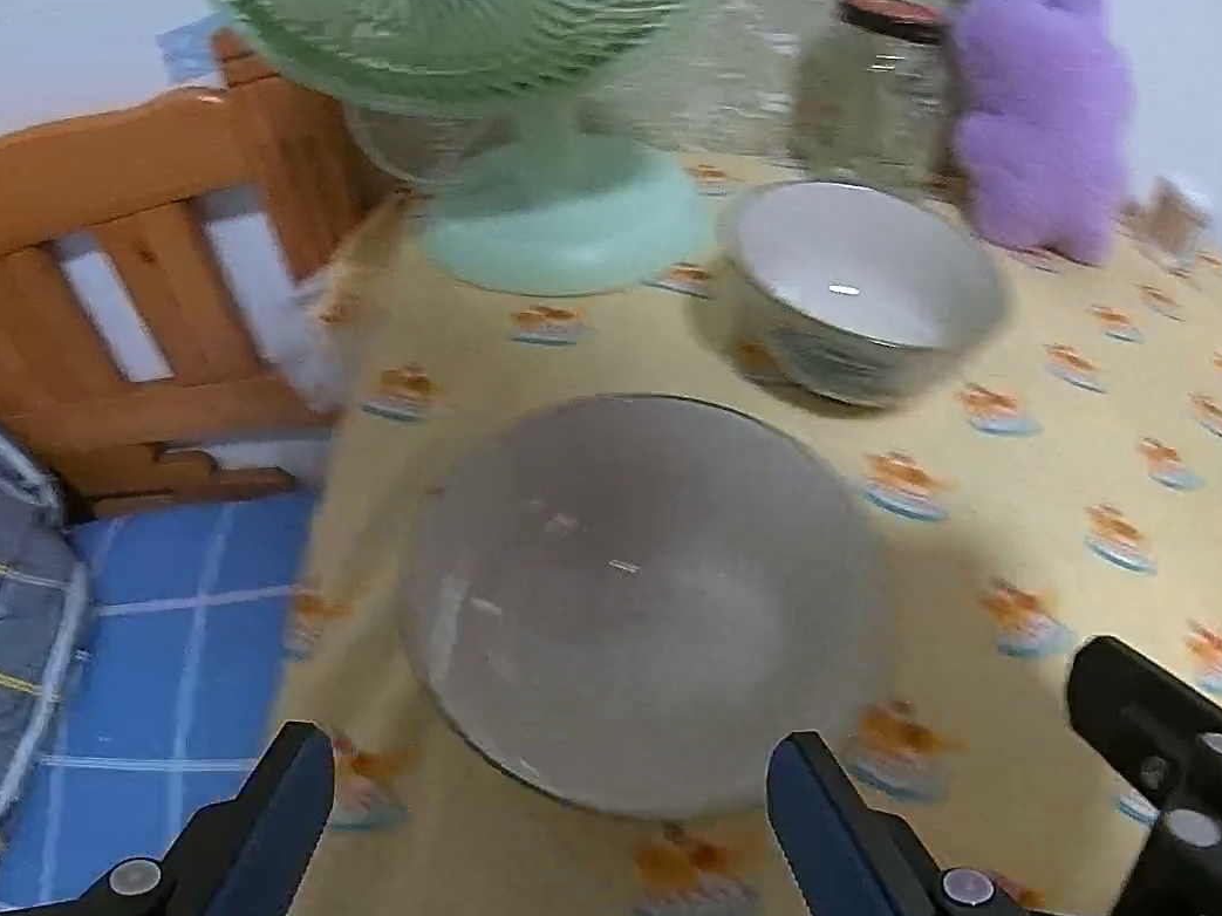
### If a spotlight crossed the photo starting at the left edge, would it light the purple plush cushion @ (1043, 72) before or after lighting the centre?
after

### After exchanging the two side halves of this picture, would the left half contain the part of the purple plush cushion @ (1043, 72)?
yes

